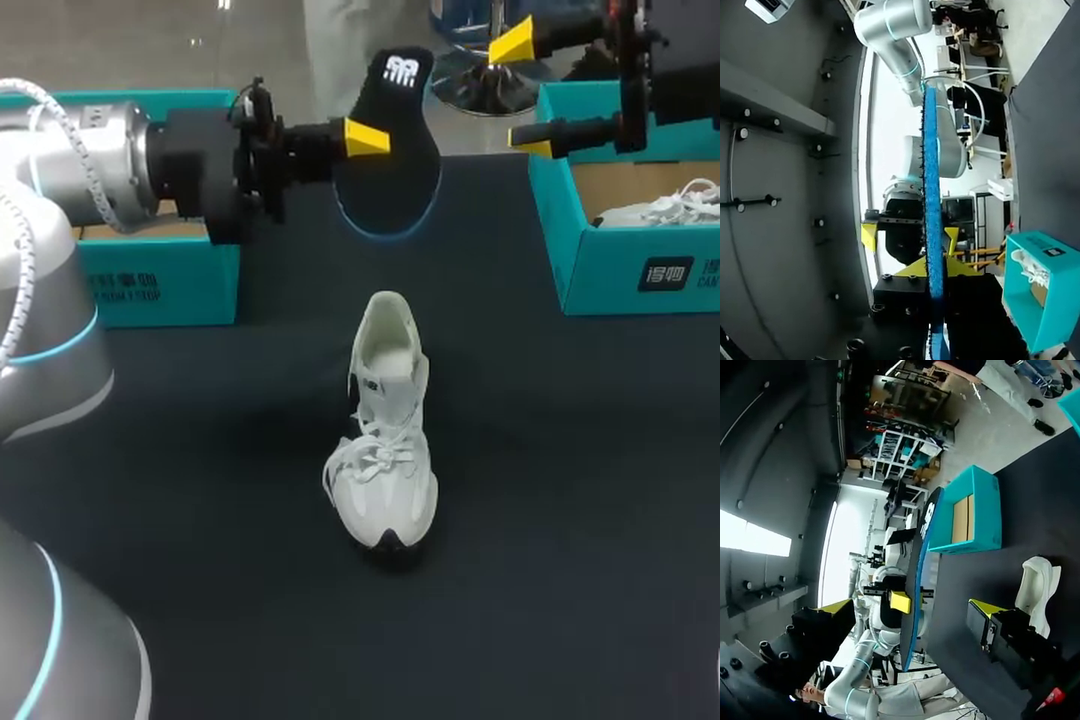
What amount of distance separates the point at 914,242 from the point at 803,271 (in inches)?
119.06

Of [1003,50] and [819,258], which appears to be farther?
[819,258]

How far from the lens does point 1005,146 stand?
2.757 metres

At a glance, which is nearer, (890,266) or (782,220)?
(782,220)

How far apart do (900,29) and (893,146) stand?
3.023 meters

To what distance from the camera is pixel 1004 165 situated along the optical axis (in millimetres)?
2657

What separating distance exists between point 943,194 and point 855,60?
3.226 metres

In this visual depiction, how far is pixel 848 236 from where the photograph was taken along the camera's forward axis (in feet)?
10.579

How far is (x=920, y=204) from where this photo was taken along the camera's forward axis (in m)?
0.302

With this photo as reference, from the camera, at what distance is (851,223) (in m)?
3.220

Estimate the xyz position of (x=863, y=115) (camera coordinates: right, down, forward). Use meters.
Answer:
(-0.693, -1.160, 3.230)

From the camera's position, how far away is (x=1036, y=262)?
422 millimetres

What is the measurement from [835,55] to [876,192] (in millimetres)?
3120

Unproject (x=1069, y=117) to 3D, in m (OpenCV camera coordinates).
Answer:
(0.449, -0.181, 0.334)

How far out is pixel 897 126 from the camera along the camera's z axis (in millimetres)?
3329

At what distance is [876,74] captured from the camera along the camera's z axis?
349.4 centimetres

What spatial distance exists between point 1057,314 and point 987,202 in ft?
9.280

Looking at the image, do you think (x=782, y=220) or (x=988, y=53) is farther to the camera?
(x=988, y=53)

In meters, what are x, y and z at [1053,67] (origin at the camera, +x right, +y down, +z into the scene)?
(0.442, -0.357, 0.349)

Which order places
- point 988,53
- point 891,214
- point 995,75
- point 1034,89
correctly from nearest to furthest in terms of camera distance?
point 891,214, point 1034,89, point 988,53, point 995,75

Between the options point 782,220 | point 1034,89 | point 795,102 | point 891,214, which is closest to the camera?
point 891,214

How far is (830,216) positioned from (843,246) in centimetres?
59.8

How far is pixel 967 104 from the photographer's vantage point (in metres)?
1.892
